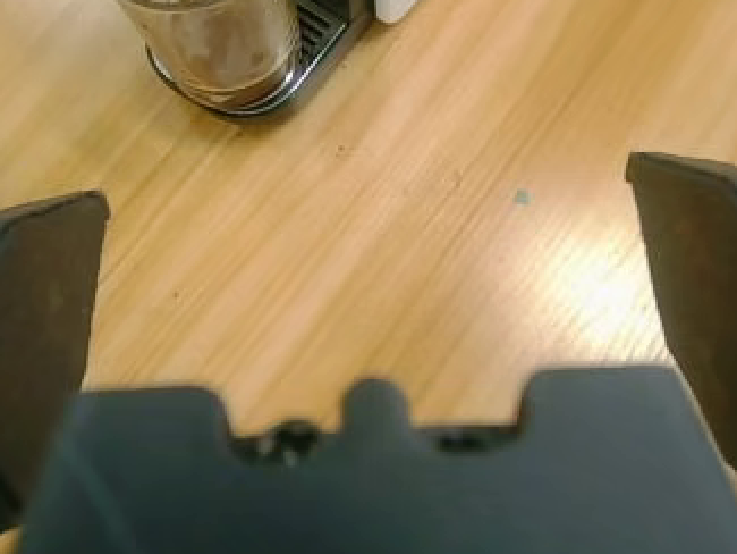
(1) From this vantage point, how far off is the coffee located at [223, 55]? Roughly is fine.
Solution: About 11 inches
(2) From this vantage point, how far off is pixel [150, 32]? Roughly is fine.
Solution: About 10 inches
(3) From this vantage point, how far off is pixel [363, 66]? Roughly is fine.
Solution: About 14 inches
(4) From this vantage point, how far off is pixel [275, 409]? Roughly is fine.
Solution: About 12 inches
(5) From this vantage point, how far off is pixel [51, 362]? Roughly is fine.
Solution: About 4 inches
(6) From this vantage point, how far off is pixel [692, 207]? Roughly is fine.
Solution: About 4 inches
